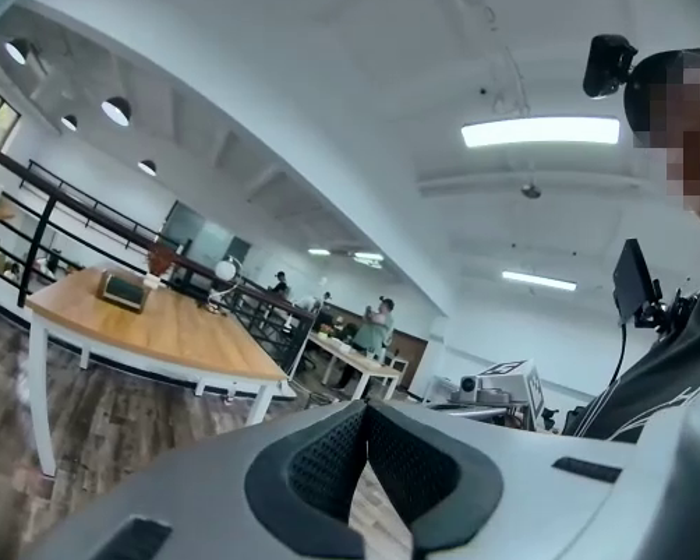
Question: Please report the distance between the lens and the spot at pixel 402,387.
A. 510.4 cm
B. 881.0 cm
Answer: A. 510.4 cm

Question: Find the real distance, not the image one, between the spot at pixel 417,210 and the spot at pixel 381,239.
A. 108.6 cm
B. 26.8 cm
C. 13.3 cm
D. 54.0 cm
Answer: A. 108.6 cm

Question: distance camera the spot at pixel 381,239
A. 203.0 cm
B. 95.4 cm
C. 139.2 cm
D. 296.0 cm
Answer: D. 296.0 cm

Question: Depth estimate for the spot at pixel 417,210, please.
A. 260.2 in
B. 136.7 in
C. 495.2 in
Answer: B. 136.7 in

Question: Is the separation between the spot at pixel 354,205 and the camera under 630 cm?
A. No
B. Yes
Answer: B. Yes

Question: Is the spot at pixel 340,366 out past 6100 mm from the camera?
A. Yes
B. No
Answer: B. No

